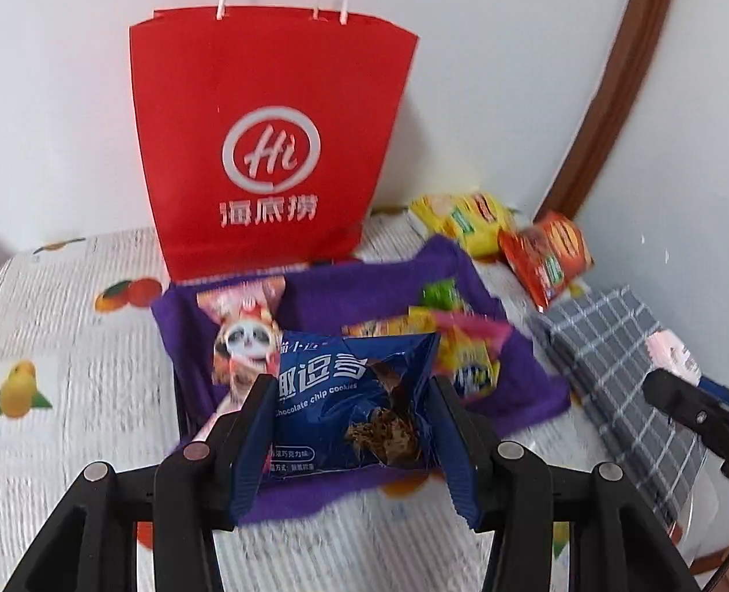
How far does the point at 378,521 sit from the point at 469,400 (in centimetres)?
13.3

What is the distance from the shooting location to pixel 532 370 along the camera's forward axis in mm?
326

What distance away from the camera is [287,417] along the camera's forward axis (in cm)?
10.5

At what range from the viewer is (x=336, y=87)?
248 millimetres

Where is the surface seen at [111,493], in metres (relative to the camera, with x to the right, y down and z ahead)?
(-0.055, 0.044, 0.054)

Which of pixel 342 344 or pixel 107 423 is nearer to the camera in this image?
pixel 342 344

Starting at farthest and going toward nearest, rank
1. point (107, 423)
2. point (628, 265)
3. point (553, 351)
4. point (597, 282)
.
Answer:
point (597, 282)
point (628, 265)
point (553, 351)
point (107, 423)

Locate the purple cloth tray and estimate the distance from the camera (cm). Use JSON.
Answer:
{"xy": [311, 297], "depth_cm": 35.7}

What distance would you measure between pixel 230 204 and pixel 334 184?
3.99 inches

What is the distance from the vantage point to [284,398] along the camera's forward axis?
0.355 feet

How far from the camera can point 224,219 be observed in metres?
0.314

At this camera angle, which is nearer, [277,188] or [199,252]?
[277,188]

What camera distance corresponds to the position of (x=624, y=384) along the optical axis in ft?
1.121

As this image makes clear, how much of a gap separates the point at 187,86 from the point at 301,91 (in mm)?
89

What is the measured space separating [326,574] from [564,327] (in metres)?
0.368

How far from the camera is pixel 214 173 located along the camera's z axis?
0.889 feet

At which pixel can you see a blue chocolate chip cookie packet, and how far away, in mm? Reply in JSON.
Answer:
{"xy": [352, 400], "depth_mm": 110}

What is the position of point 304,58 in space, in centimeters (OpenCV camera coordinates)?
(-4.4, -17.7, 21.9)

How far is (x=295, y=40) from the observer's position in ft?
0.670
